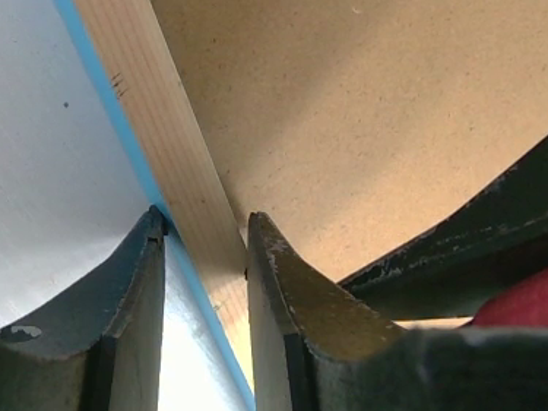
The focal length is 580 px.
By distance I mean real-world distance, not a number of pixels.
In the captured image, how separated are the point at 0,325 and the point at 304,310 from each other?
96 millimetres

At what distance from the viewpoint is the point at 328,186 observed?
16.6cm

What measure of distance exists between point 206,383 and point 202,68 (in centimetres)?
10.3

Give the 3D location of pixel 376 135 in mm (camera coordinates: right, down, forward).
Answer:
(28, -20, 168)

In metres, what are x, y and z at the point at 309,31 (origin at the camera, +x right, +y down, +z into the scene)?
(0.008, -0.043, 0.140)

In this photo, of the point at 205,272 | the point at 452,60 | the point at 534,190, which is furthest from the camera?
the point at 452,60

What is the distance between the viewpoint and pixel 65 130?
13.0 centimetres

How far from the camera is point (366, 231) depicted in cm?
18.3

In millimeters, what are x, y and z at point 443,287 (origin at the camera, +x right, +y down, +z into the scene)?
(27, 13, 100)

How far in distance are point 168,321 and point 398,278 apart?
82 mm

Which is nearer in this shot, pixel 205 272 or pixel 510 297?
pixel 510 297

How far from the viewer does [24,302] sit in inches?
5.67

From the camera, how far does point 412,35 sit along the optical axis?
15.9 centimetres

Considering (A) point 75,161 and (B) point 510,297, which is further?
(A) point 75,161

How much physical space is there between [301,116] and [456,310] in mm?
67

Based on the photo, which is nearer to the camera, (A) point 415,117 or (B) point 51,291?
(B) point 51,291

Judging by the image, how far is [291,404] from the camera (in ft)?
0.22

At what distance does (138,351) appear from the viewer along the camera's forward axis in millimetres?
90

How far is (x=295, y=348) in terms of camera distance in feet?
0.22

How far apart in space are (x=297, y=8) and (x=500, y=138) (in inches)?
3.74

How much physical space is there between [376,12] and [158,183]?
0.07 metres

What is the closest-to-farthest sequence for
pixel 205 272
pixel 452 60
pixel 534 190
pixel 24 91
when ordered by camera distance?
pixel 534 190 < pixel 24 91 < pixel 205 272 < pixel 452 60

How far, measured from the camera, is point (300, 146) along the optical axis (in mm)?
155
